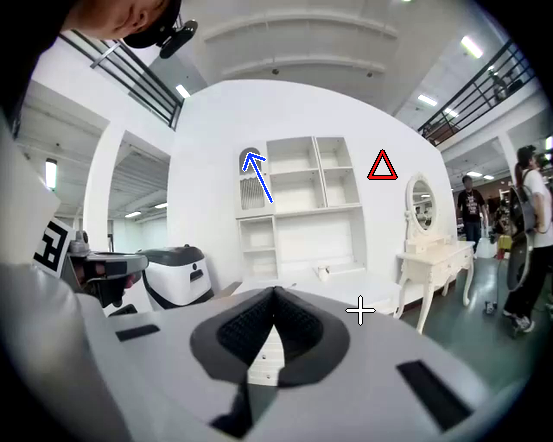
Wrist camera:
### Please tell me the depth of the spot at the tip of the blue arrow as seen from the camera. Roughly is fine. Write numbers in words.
Ninety-nine centimetres

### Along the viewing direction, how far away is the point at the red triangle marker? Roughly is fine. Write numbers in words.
One hundred nine centimetres

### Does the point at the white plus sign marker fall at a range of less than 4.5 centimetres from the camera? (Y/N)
N

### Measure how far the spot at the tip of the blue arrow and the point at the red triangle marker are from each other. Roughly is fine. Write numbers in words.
One hundred thirty-six centimetres

